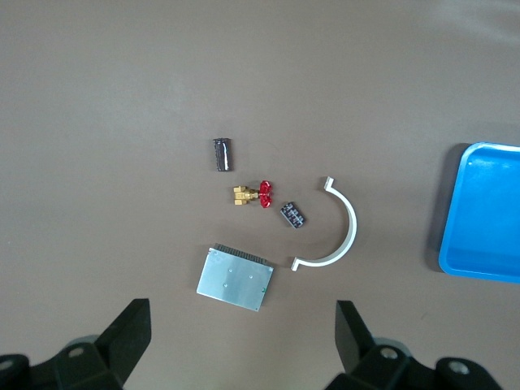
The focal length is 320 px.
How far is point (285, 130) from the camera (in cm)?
61.0
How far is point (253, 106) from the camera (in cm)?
60.3
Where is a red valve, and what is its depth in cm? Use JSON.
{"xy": [264, 194], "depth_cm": 58.5}
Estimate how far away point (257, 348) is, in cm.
68.1
